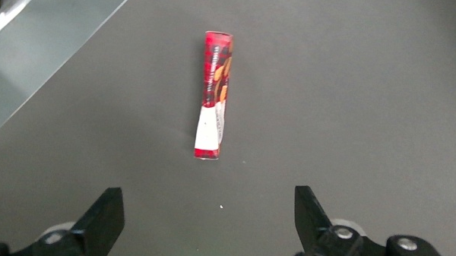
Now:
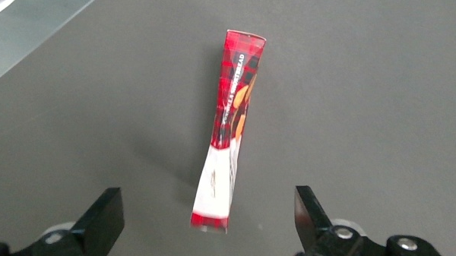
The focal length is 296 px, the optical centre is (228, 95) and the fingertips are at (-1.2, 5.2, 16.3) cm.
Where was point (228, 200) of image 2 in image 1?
[217, 139]
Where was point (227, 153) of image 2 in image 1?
[214, 110]
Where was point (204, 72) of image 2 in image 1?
[195, 58]
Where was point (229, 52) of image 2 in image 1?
[209, 46]
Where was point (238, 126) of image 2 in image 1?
[221, 93]
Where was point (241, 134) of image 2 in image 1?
[224, 99]
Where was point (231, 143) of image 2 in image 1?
[216, 104]
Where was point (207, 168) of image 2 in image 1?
[201, 120]
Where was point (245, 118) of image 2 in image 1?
[226, 88]
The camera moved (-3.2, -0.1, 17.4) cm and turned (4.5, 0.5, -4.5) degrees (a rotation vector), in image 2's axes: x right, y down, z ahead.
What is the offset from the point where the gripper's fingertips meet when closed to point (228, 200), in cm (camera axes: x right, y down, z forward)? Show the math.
In image 1: (217, 139)
Lens distortion: small
Corrected for the turn = (217, 139) rotated by (-4.5, -0.5, 4.5) degrees = (210, 162)
Disparity in y = 162 − 200 = -38 px
Pixels from centre = 162 − 95 = 67 px
Depth = (focal length × move down − pixels from centre × move ahead) / disparity = (296 × (-0.1) − 67 × 17.4) / (-38) = (-29.6 − 1165.8) / (-38) = -1195.4 / (-38) = 31.5 cm
Right of the camera = (x − centre x) × depth / focal length = (228 − 228) × 31.5 / 296 = 0.0 cm
Down from the camera = (y − centre y) × depth / focal length = (200 − 95) × 31.5 / 296 = 11.2 cm
Offset = (right, down, depth) − fingertips = (0.0, 11.2, 31.5) − (-1.2, 5.2, 16.3) = (1.2, 6.0, 15.2) cm
Would the fingertips close on that exact spot? no
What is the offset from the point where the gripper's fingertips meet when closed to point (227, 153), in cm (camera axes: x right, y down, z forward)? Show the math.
In image 1: (214, 110)
Lens distortion: small
Corrected for the turn = (214, 110) rotated by (-4.5, -0.5, 4.5) degrees = (209, 132)
Disparity in y = 132 − 153 = -21 px
Pixels from centre = 132 − 95 = 37 px
Depth = (focal length × move down − pixels from centre × move ahead) / disparity = (296 × (-0.1) − 37 × 17.4) / (-21) = (-29.6 − 643.8) / (-21) = -673.4 / (-21) = 32.1 cm
Right of the camera = (x − centre x) × depth / focal length = (227 − 228) × 32.1 / 296 = -0.1 cm
Down from the camera = (y − centre y) × depth / focal length = (153 − 95) × 32.1 / 296 = 6.3 cm
Offset = (right, down, depth) − fingertips = (-0.1, 6.3, 32.1) − (-1.2, 5.2, 16.3) = (1.1, 1.1, 15.8) cm
Would the fingertips close on that exact spot? no
